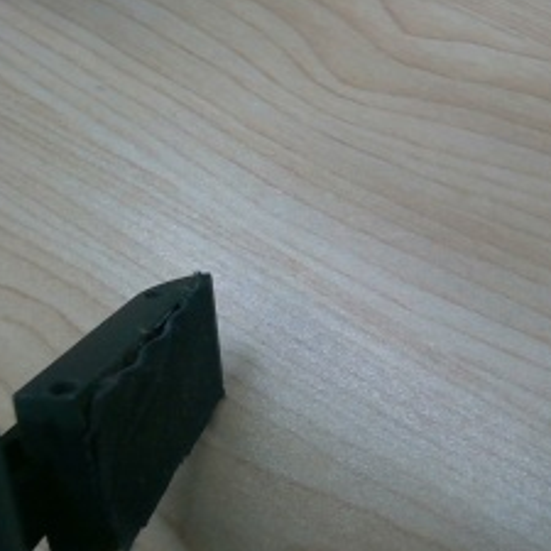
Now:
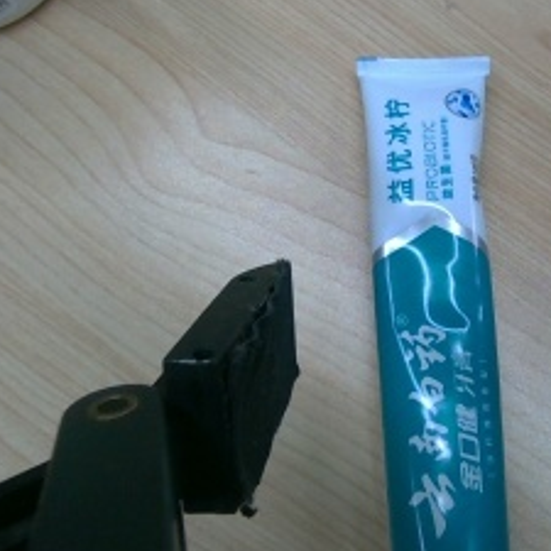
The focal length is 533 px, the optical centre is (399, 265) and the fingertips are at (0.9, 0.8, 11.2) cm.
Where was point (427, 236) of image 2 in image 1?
out of view
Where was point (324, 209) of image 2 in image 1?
out of view
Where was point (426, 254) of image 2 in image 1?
out of view
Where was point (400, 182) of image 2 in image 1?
out of view
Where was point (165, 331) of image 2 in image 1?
[385, 244]
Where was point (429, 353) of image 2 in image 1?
out of view
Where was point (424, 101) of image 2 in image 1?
out of view
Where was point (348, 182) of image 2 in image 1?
out of view
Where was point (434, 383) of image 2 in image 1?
out of view
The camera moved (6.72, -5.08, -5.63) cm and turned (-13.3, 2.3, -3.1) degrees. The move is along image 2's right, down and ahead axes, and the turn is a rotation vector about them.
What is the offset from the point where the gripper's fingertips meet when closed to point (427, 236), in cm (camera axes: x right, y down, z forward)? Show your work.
Same point in image 1: out of view, so can't triangulate
Depth by eye ≈ 15.7 cm
Right of the camera = (x - centre x) × depth / focal length = (427 - 399) × 15.7 / 533 = 0.8 cm
Down from the camera = (y - centre y) × depth / focal length = (236 - 265) × 15.7 / 533 = -0.9 cm
From the fingertips = (right, down, depth) - fingertips = (0.8, -0.9, 15.7) - (0.9, 0.8, 11.2) = (-0.1, -1.7, 4.5) cm
Would the fingertips close on that exact spot? no
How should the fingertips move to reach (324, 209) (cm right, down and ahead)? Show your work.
Same point in image 1: out of view, so can't triangulate
Depth by eye ≈ 17.8 cm
Right of the camera = (x - centre x) × depth / focal length = (324 - 399) × 17.8 / 533 = -2.5 cm
Down from the camera = (y - centre y) × depth / focal length = (209 - 265) × 17.8 / 533 = -1.9 cm
From the fingertips = (right, down, depth) - fingertips = (-2.5, -1.9, 17.8) - (0.9, 0.8, 11.2) = (-3.4, -2.7, 6.6) cm
Would the fingertips close on that exact spot? no
